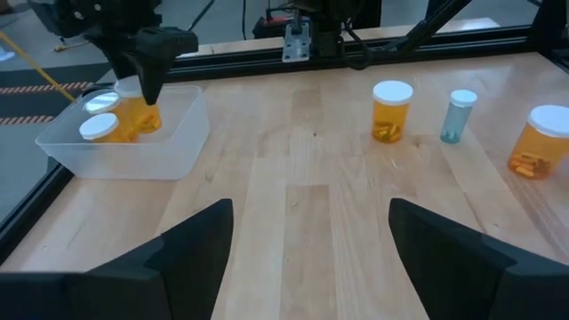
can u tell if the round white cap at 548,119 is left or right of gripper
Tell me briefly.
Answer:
The round white cap at 548,119? right.
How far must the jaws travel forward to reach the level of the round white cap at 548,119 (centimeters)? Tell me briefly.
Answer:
Approximately 17.1 centimeters.
